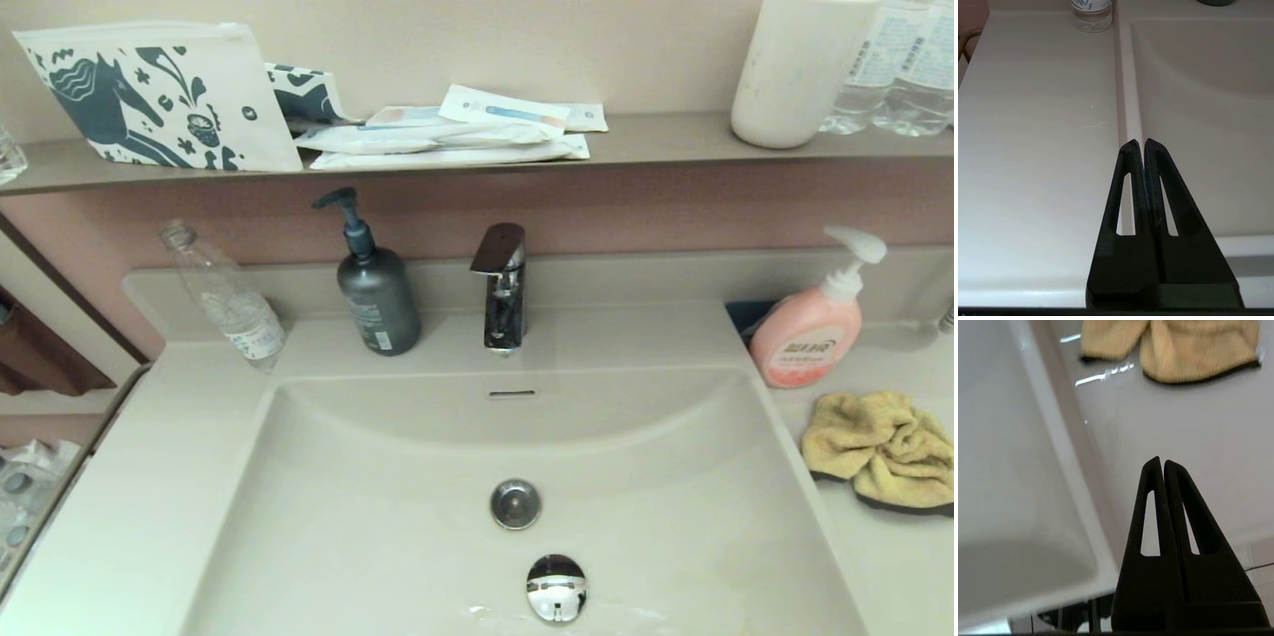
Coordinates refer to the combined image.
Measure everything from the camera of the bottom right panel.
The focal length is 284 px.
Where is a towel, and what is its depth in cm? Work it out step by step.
Location: (1170, 346)
Edge pixels: (1081, 351), (1257, 351)
Size in the image = 1257 − 1081 = 176 px
True size ≈ 16.2 cm
Distance = focal length × true size / size in the image = 284 × 16.2 / 176 = 26.1 cm
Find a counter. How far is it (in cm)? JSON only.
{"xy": [1257, 430], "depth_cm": 28.3}
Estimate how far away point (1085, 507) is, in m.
0.249
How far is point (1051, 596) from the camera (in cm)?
26.5
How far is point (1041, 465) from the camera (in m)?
0.300
